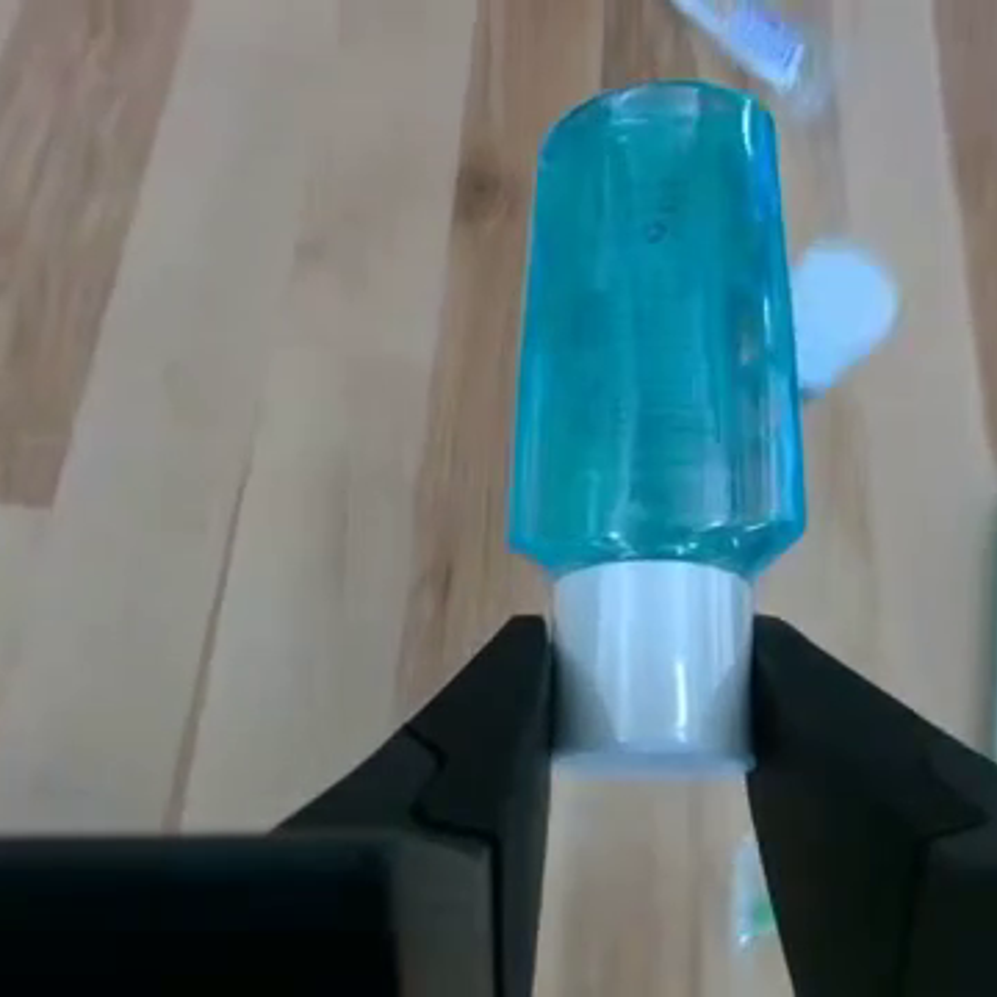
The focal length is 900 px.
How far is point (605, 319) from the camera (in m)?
0.10
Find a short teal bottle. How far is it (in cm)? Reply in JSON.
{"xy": [660, 466], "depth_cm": 9.6}
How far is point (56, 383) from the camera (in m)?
0.23
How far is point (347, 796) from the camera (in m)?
0.06
